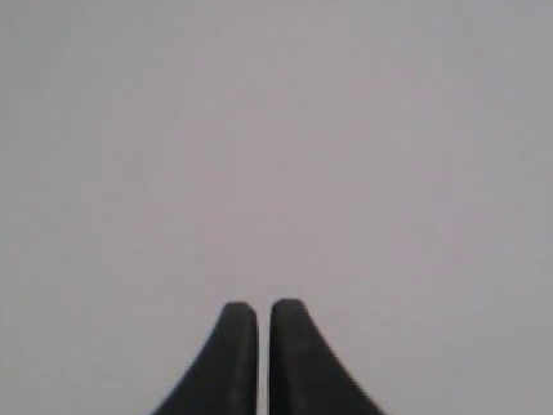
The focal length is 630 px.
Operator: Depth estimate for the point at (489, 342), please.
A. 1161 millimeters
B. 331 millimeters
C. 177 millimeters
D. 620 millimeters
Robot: D
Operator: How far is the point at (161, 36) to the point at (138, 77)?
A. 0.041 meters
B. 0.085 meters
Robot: A
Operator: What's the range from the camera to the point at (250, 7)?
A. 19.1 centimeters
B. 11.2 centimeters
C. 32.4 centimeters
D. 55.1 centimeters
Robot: D
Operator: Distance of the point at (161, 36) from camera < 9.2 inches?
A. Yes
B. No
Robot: B
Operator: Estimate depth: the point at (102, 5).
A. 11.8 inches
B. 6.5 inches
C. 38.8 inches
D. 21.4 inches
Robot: D
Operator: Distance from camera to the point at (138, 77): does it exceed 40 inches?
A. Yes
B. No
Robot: B
